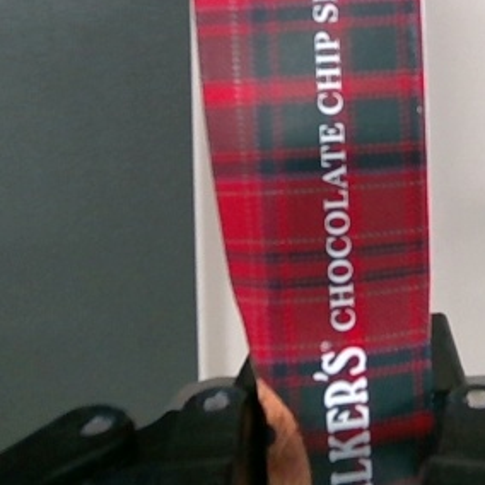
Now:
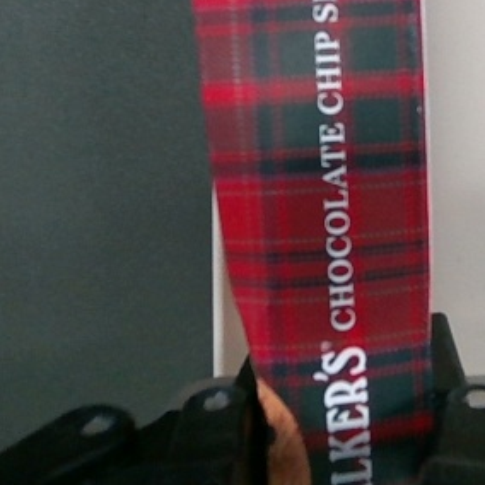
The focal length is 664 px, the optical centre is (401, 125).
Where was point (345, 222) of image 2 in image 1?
moved
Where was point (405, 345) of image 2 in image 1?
moved
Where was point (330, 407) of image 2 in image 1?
moved
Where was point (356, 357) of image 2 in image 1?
moved
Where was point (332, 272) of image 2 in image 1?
moved
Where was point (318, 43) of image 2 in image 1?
moved
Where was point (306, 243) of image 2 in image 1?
moved
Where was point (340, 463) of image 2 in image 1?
moved
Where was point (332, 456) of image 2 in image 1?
moved
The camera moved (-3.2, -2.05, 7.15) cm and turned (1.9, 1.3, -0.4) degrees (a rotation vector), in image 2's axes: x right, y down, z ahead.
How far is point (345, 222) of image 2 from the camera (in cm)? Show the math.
Same point in image 1: it moved, so can't triangulate
Depth ≈ 11.5 cm
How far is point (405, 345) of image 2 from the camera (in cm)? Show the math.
Same point in image 1: it moved, so can't triangulate
Depth ≈ 11.9 cm
